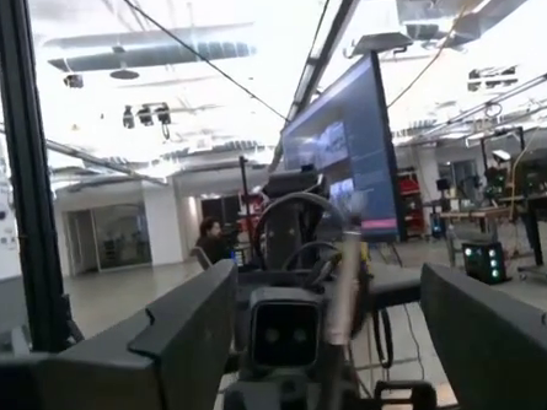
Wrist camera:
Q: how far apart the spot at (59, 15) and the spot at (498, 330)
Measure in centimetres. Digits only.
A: 349.8
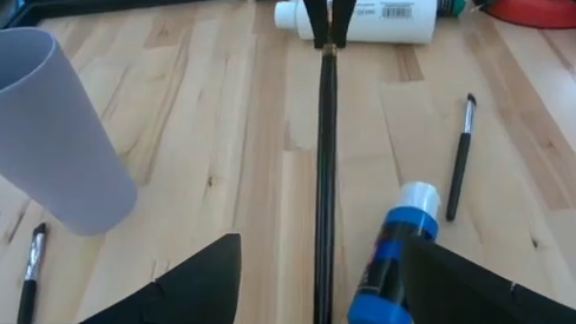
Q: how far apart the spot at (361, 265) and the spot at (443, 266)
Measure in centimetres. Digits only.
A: 16.6
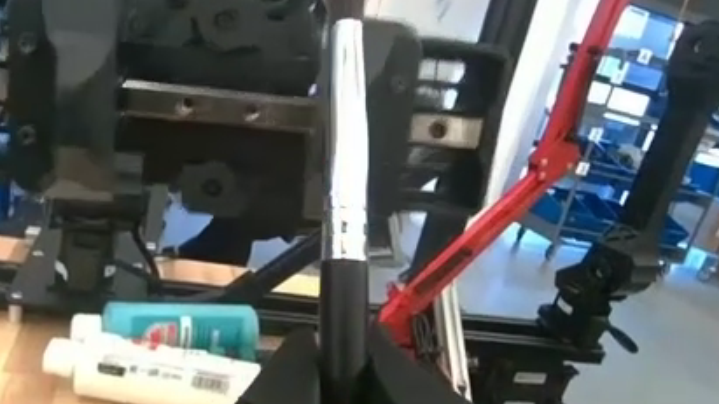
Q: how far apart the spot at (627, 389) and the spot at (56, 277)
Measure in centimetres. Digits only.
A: 302.7
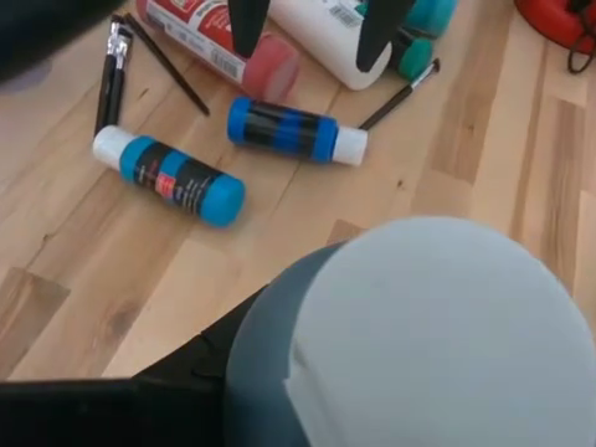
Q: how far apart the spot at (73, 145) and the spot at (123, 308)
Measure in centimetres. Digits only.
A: 13.2
